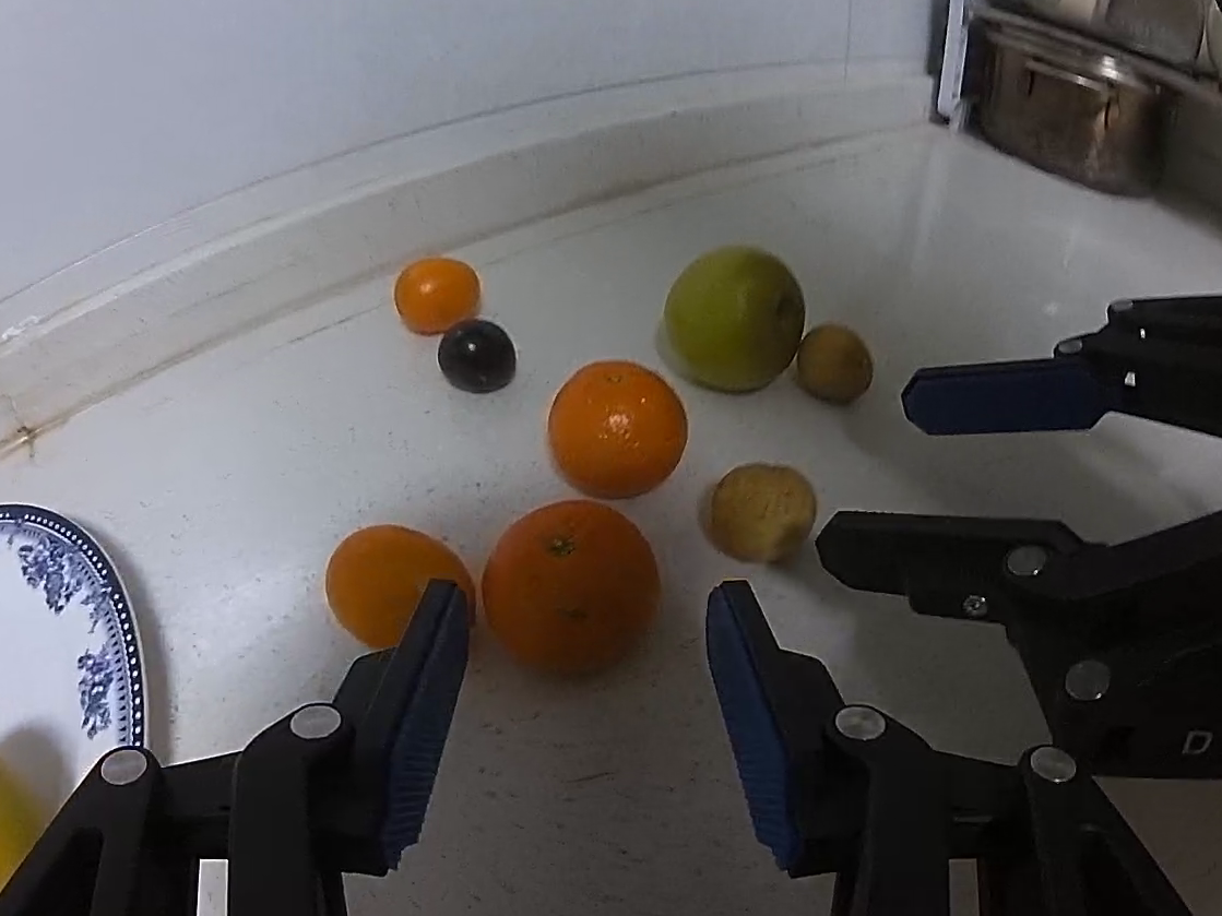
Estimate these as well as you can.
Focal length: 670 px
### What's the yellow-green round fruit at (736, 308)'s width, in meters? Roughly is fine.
0.05 m wide.

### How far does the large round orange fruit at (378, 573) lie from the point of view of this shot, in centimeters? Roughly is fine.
Roughly 15 cm.

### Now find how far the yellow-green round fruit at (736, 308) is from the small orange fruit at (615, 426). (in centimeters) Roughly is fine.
They're about 6 cm apart.

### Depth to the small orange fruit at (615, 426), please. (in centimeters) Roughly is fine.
The small orange fruit at (615, 426) sits about 18 cm away.

